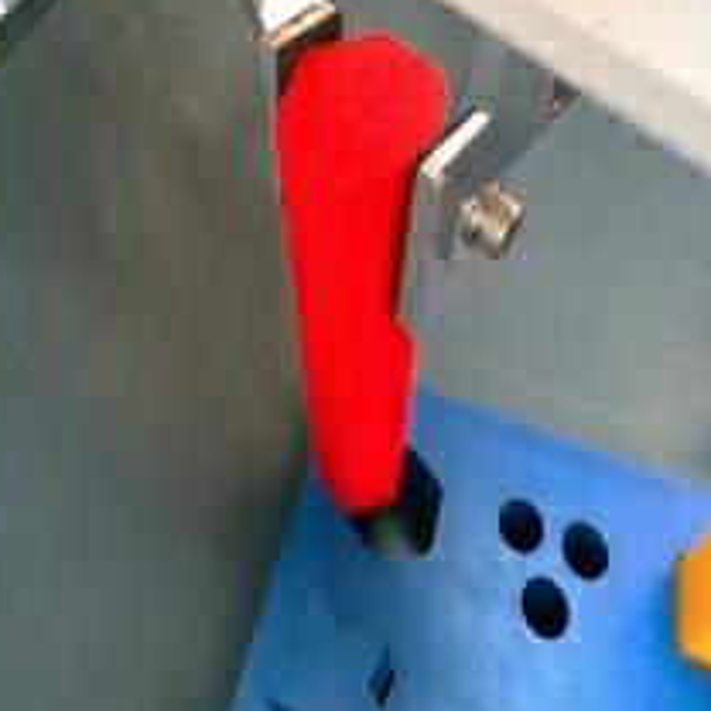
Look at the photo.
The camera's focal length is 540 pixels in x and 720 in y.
Q1. Find the depth of the surface at (59, 415).
1) 131 millimetres
2) 206 millimetres
A1. 2

Q2. Checking: how far is the surface at (428, 497) from my camera right now?
1) 144 millimetres
2) 80 millimetres
3) 260 millimetres
4) 44 millimetres
A2. 3

Q3. How far away does the surface at (22, 305) sit from the point where this was shot?
1) 200 millimetres
2) 283 millimetres
A3. 1

Q4. is the surface at (377, 442) further away than 400 millimetres from cam
1) No
2) Yes
A4. 1

Q5. quick q: the surface at (343, 524) under 400 millimetres from the cam?
1) Yes
2) No
A5. 1

Q6. how far away is the surface at (408, 582) from the camera in this shot
1) 321 millimetres
2) 226 millimetres
A6. 2

Q7. Roughly how far is the surface at (408, 582) from the surface at (377, 442) in the actual scene?
1) 31 millimetres
2) 60 millimetres
A7. 2

